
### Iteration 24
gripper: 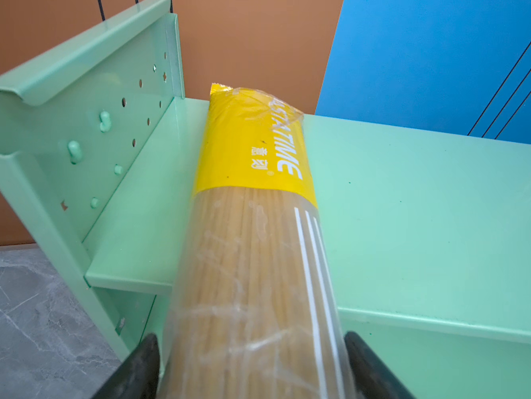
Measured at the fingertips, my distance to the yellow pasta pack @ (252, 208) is 0.055 m.

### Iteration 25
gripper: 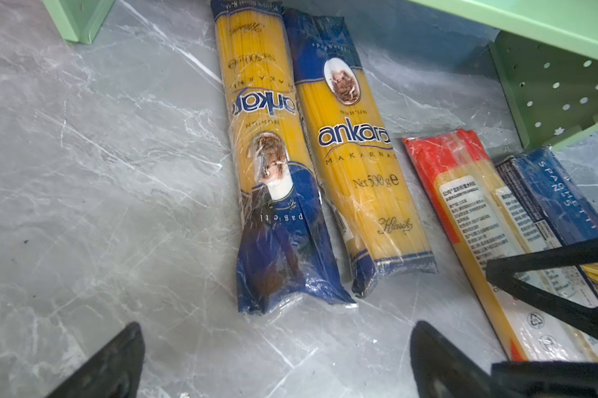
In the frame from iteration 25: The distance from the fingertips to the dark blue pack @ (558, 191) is 0.316 m.
